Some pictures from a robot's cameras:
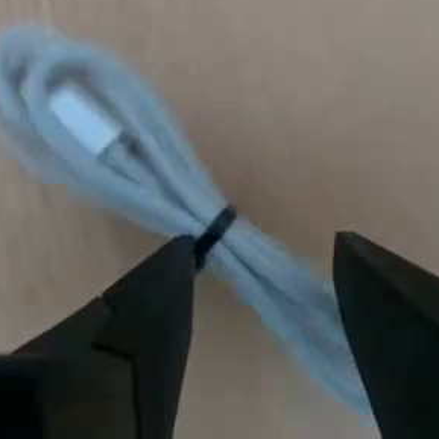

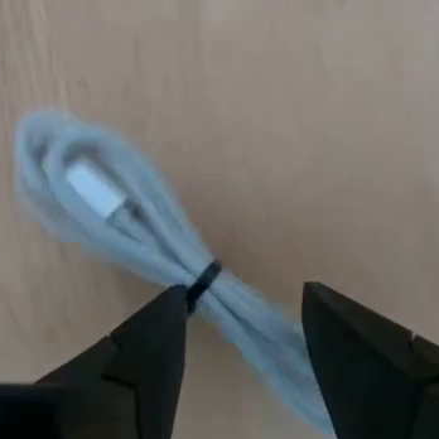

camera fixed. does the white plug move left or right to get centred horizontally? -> right
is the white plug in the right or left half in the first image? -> left
